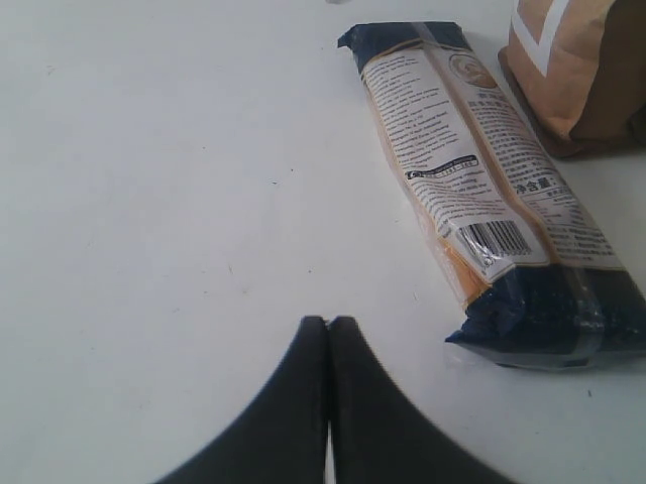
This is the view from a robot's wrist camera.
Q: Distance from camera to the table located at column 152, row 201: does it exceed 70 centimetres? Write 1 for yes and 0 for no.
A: 0
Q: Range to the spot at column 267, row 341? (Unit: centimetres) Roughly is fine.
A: 25 centimetres
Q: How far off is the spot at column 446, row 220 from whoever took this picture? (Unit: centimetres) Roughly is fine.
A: 25 centimetres
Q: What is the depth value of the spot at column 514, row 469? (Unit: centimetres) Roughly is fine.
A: 20 centimetres
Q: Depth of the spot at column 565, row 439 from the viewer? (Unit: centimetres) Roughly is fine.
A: 21 centimetres
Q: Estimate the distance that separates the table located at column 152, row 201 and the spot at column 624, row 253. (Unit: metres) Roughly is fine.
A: 0.27 metres
